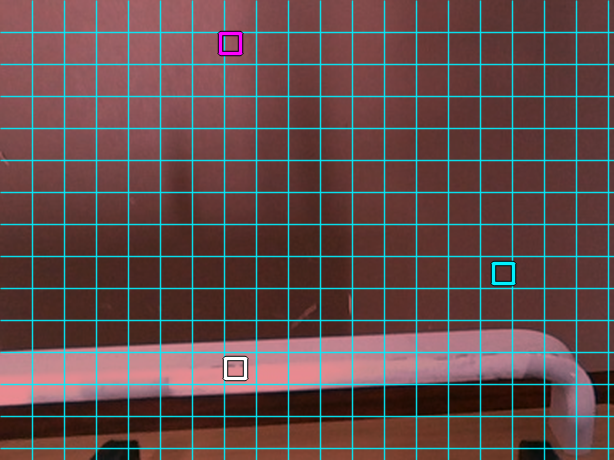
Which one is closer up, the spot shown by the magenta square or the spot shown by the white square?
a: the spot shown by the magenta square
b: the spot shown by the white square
b
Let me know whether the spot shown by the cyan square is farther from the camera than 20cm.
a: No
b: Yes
b
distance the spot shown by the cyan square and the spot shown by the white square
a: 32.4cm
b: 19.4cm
b
